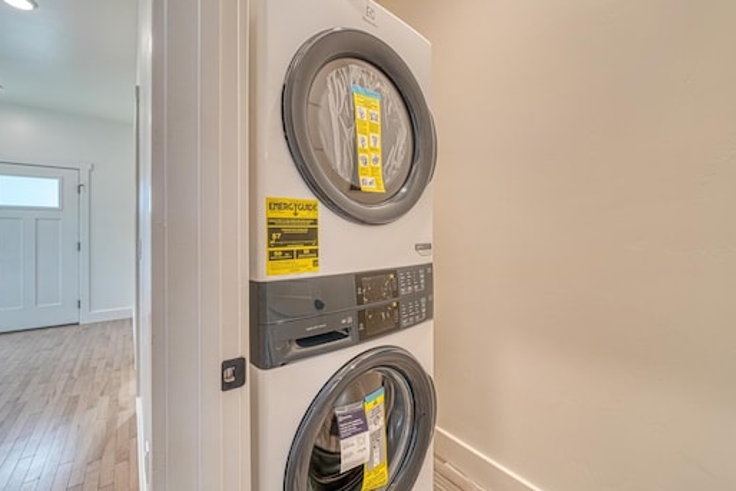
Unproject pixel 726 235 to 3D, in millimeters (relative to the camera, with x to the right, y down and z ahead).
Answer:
(973, -30, 847)

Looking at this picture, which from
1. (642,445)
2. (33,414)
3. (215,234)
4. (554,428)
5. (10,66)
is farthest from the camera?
(10,66)

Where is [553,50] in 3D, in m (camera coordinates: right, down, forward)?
(0.70, -0.73, 1.17)

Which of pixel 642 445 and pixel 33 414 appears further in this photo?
pixel 33 414

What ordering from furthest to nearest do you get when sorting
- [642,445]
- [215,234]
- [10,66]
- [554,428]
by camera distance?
[10,66] → [554,428] → [642,445] → [215,234]

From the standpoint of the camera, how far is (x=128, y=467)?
70.0 inches

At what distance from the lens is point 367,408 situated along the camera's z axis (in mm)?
979

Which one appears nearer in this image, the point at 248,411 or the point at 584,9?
the point at 248,411

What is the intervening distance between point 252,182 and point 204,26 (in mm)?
300

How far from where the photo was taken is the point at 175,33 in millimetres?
601

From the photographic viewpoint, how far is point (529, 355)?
1.31 metres

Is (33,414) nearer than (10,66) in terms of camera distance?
Yes

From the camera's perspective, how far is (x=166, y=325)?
63 centimetres

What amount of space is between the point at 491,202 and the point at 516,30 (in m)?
0.71

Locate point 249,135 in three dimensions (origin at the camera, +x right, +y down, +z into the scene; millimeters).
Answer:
(-256, -245, 728)

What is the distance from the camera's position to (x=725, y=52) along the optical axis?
82 centimetres

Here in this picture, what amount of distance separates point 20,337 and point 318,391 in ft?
16.1

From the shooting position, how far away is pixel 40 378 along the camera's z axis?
2.83m

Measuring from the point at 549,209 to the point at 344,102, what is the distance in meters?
0.87

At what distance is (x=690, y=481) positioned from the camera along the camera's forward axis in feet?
3.08

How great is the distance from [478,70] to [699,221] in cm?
101

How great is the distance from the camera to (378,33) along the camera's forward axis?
92 centimetres

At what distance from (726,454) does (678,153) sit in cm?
84
